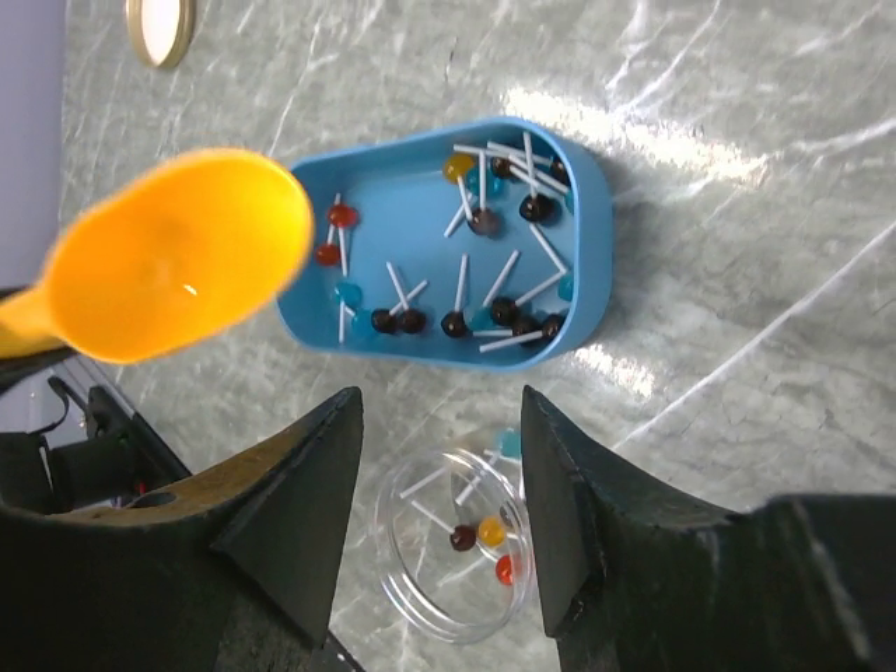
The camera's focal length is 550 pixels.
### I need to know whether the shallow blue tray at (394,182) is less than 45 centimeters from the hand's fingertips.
yes

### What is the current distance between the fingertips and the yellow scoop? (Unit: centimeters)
12 centimeters

